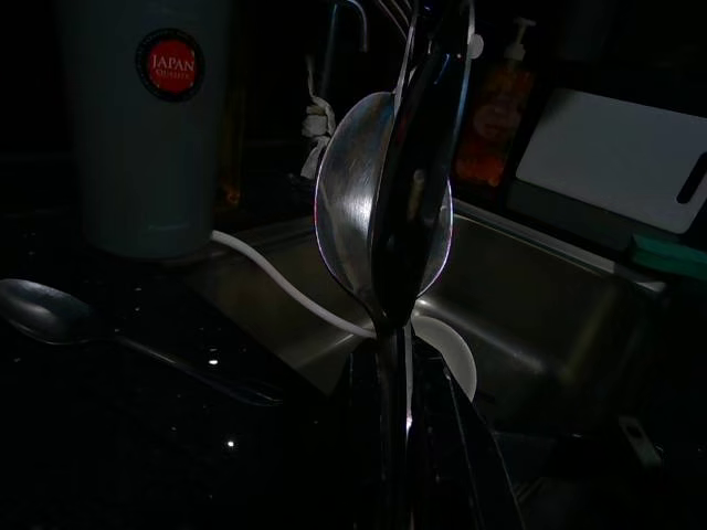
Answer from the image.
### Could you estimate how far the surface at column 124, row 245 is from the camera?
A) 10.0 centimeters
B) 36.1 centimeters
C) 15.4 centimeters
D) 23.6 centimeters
B

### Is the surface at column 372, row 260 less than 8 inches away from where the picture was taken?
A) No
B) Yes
B

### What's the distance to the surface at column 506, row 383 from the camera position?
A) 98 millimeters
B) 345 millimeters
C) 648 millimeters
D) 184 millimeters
C

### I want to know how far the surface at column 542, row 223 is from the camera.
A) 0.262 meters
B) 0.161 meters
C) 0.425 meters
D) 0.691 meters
D

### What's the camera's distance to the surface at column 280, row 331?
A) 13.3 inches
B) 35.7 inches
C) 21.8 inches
C

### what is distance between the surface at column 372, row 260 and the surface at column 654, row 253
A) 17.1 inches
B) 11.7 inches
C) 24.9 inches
C

